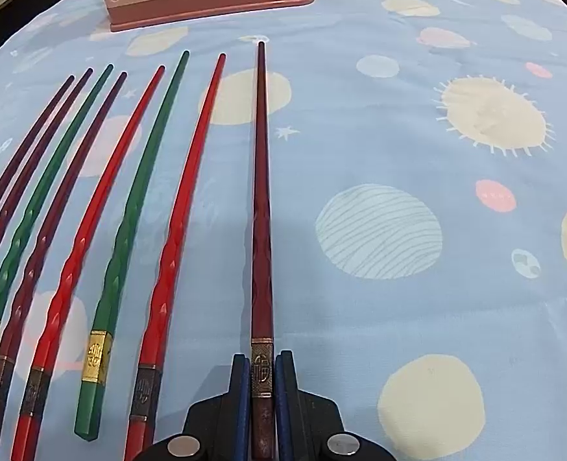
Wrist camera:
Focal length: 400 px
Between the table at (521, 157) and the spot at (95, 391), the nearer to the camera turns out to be the spot at (95, 391).
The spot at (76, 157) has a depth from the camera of 198 millimetres.
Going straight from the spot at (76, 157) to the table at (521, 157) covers 231 millimetres.
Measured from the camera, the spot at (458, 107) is 196 millimetres away.
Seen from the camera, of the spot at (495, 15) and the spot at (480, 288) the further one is the spot at (495, 15).
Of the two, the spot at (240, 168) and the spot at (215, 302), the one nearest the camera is the spot at (215, 302).
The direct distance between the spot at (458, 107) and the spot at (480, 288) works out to 110 millimetres.
